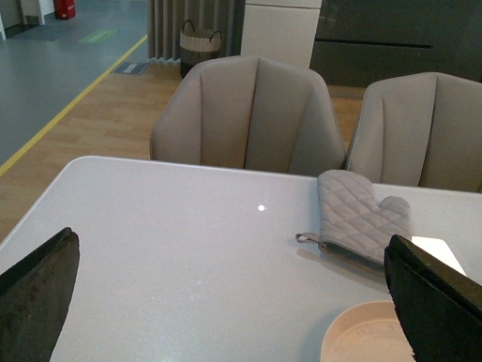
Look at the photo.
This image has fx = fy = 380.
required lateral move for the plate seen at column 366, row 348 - right
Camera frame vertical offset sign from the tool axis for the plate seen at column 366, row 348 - down
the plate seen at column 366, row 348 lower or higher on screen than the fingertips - lower
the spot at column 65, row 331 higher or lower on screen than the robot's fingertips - lower
